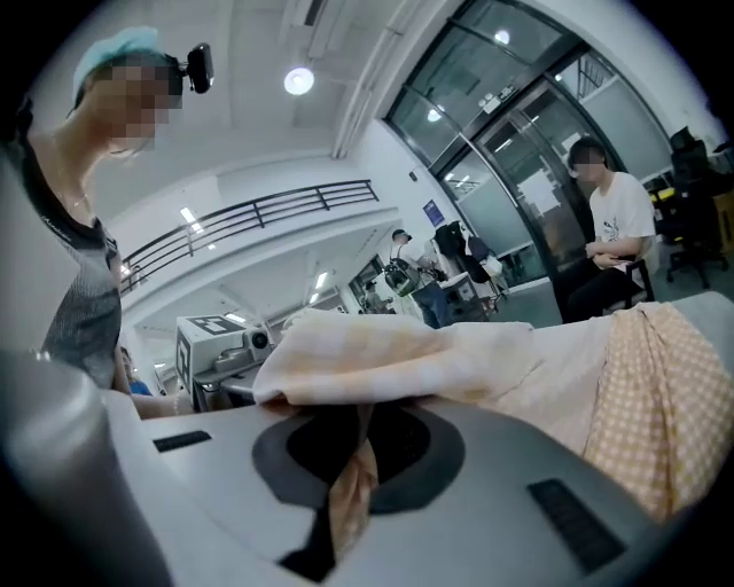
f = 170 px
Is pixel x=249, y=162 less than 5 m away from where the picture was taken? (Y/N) Y.
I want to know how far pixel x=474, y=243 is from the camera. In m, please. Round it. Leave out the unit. 2.2
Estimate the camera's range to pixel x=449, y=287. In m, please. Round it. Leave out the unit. 2.0
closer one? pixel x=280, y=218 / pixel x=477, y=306 pixel x=477, y=306
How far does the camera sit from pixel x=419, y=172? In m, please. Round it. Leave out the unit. 2.6
